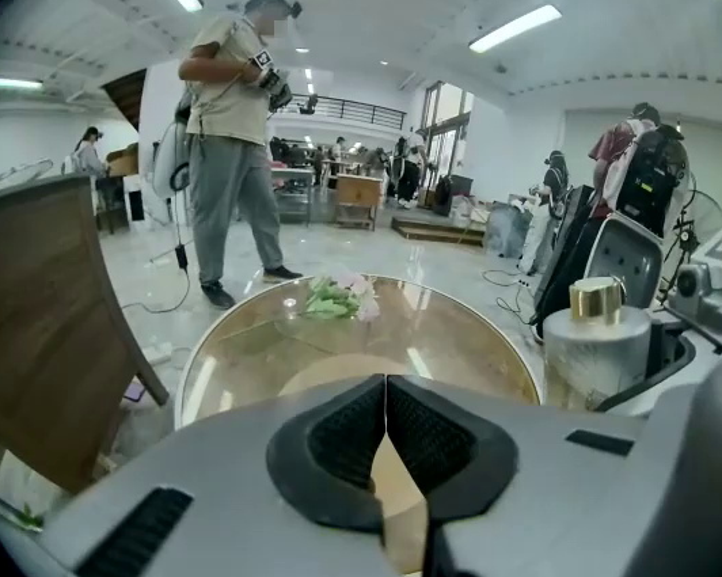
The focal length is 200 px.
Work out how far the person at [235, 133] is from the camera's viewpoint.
Around 0.71m
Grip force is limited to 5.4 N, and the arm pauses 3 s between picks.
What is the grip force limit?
5.4 N
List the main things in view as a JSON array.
["gripper", "round table", "flower", "jar with gold lid", "wooden furniture", "people", "backpack", "desks", "cables", "railing", "ceiling lights"]
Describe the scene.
A gripper reaches over a round, glossy table with a flower lying on it, beside a jar with a gold lid. Behind it is a large white hall with a shiny floor, where several people stand among desks and equipment. There is a railed upper level at the back and strip lights on the ceiling.
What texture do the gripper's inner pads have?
Fine ridged or bumpy texture
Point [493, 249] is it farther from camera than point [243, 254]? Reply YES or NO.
YES
